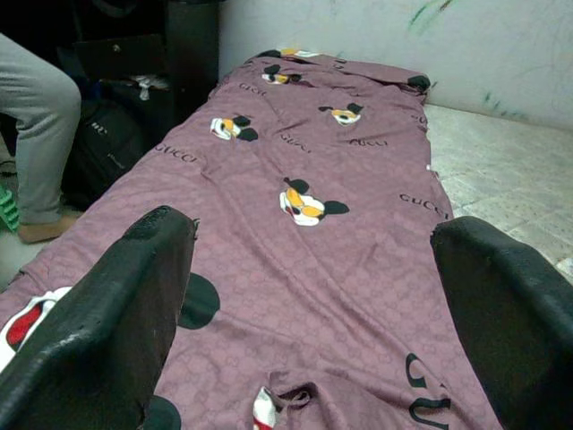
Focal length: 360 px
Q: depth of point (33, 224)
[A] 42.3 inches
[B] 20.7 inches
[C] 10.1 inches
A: [A]
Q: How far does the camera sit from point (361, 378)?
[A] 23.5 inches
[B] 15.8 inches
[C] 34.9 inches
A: [B]
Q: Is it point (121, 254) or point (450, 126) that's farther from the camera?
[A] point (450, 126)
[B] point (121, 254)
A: [A]
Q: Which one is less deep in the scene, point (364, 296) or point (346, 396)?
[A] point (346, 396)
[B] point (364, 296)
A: [A]
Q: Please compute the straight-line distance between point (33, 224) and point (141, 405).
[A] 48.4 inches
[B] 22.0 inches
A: [A]
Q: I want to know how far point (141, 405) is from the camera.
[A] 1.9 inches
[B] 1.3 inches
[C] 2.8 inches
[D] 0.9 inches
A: [C]
